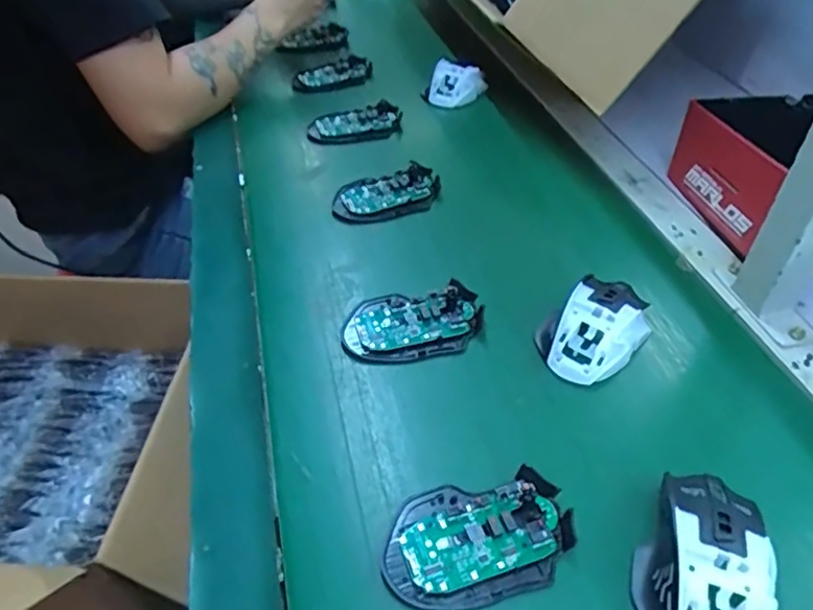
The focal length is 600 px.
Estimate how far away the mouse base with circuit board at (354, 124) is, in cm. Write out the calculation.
Edge pixels: (308, 138), (402, 113)
True size ≈ 11.4 cm
Apparent size = √((402 − 308)² + (138 − 113)²) = 97 px
Distance from the camera = focal length × true size ÷ apparent size = 600 × 11.4 ÷ 97 = 70.5 cm
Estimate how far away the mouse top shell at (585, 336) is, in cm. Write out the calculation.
Edge pixels: (630, 285), (555, 375)
True size ≈ 9.3 cm
Apparent size = √((630 − 555)² + (375 − 285)²) = 117 px
Distance from the camera = focal length × true size ÷ apparent size = 600 × 9.3 ÷ 117 = 47.7 cm
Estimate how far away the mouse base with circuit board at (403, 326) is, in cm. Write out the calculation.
Edge pixels: (341, 343), (484, 309)
True size ≈ 11.9 cm
Apparent size = √((484 − 341)² + (343 − 309)²) = 147 px
Distance from the camera = focal length × true size ÷ apparent size = 600 × 11.9 ÷ 147 = 48.6 cm
